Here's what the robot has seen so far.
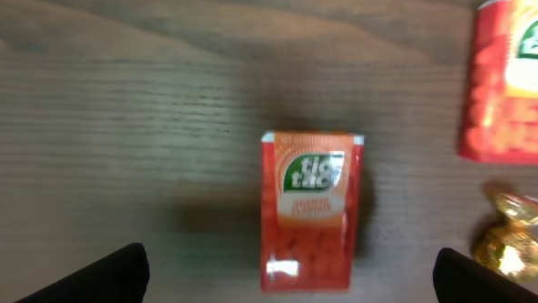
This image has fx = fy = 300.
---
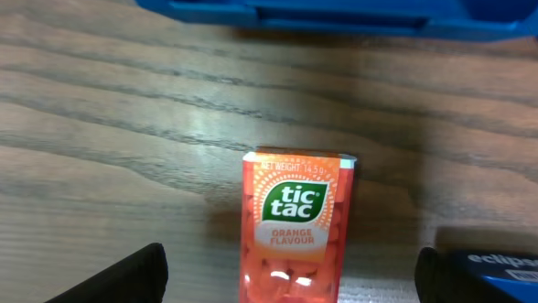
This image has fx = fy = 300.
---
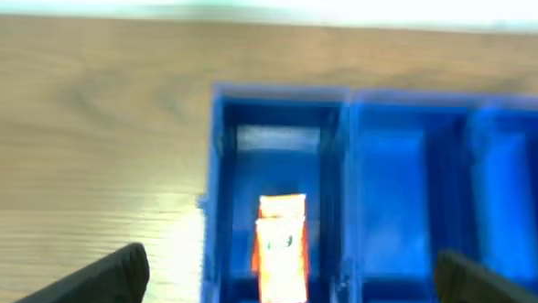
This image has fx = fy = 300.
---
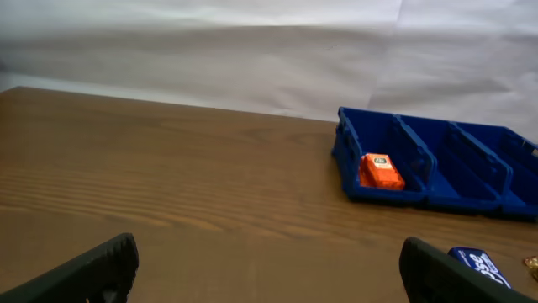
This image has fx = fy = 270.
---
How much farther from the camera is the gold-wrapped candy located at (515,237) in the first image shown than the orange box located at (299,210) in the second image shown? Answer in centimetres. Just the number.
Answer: 2.6
